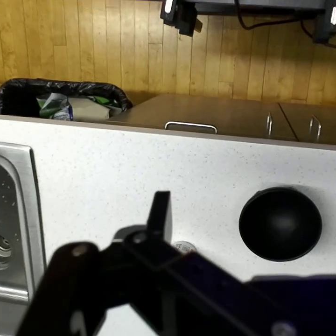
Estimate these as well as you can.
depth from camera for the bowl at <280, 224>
Approximately 0.54 m.
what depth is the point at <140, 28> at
Approximately 1.39 m.
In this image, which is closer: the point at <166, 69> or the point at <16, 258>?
The point at <16, 258>.
